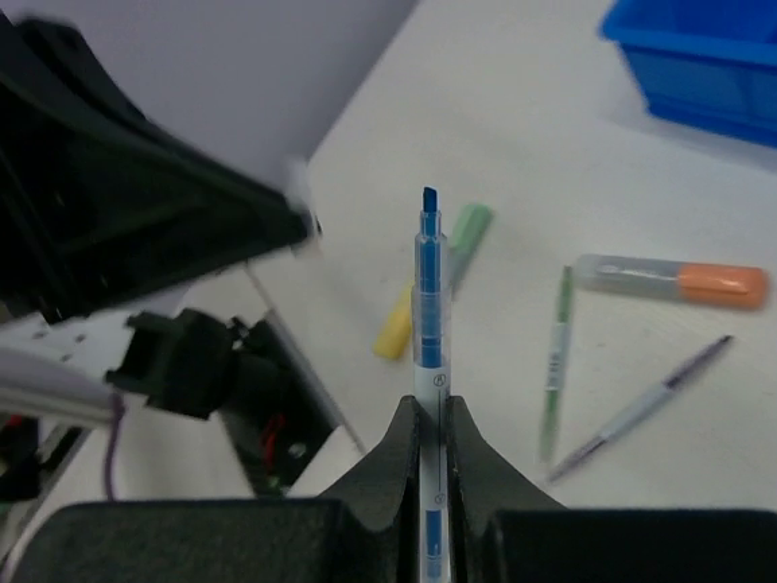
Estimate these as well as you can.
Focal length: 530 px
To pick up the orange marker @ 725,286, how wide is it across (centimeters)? Something like 2.4 cm.
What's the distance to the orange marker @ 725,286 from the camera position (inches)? Roughly 11.7 in.
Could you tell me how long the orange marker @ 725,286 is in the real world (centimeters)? I'd put the orange marker @ 725,286 at 11.7 cm.
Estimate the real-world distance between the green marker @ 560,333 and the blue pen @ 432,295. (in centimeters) Estimated: 25.8 cm.
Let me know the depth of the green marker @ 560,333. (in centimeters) 36.7 cm from the camera.
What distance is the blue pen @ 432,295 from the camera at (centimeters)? Depth: 12.3 cm.
